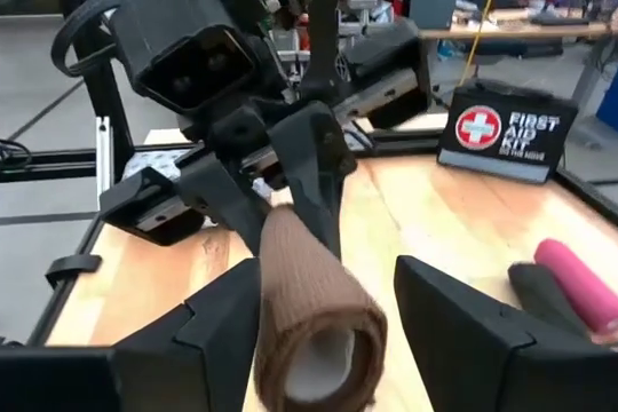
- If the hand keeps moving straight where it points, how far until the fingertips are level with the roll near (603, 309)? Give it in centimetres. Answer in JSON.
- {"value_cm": 21.1}
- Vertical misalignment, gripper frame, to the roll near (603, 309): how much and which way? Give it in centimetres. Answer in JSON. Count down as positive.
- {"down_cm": 16.7}
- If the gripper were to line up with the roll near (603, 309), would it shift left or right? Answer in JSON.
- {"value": "right"}
